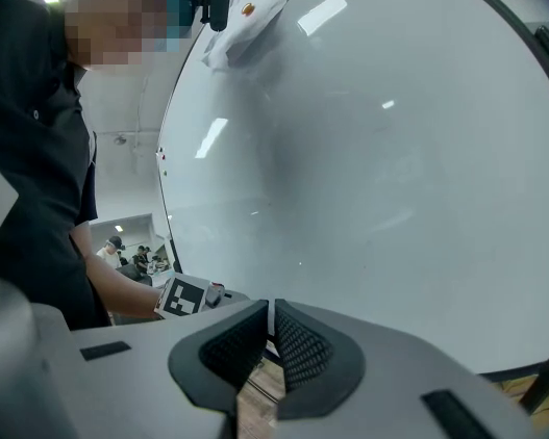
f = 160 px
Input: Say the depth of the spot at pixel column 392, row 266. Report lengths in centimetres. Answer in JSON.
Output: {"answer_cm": 12.6}
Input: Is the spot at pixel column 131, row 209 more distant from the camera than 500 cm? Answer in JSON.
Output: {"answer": false}
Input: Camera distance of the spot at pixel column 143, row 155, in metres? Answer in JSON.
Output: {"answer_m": 2.272}
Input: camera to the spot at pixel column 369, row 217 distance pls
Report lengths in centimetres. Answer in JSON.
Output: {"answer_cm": 13.6}
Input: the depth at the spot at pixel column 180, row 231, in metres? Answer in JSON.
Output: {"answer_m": 0.634}
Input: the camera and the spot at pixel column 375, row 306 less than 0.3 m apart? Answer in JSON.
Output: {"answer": true}
